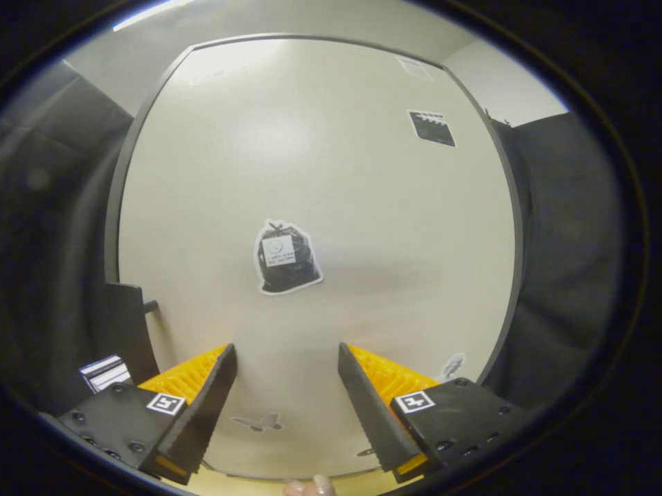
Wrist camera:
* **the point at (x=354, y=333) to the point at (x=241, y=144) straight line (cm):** 18.0
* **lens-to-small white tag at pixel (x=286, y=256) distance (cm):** 14.3
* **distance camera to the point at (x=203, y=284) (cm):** 13.5
